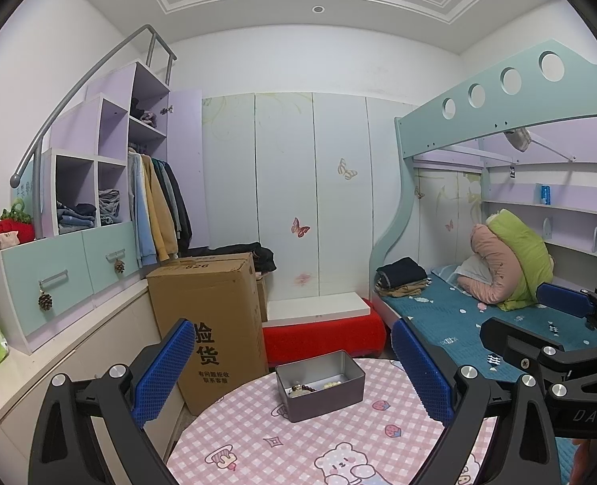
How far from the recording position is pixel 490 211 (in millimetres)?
1666

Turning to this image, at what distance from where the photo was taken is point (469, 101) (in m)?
0.805

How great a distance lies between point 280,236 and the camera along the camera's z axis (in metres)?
1.671

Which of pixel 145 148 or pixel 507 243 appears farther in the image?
pixel 145 148

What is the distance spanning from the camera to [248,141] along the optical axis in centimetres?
154.7

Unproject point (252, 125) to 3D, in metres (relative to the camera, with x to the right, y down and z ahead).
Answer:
(-0.314, -0.799, 1.532)

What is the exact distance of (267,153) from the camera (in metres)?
1.573

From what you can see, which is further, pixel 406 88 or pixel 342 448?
pixel 406 88

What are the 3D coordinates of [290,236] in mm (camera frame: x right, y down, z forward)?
(-55, -41, 1677)

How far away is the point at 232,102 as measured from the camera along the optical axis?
1488mm

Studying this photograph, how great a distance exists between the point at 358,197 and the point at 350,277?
57.6 centimetres

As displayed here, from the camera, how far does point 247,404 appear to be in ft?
1.278

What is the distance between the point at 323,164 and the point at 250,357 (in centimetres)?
127.1

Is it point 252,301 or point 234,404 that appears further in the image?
point 252,301

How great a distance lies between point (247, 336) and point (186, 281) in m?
0.345

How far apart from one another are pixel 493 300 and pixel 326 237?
1210 millimetres

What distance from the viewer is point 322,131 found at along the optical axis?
1581 millimetres

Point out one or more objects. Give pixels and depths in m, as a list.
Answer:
- tin (326, 395): 0.351 m
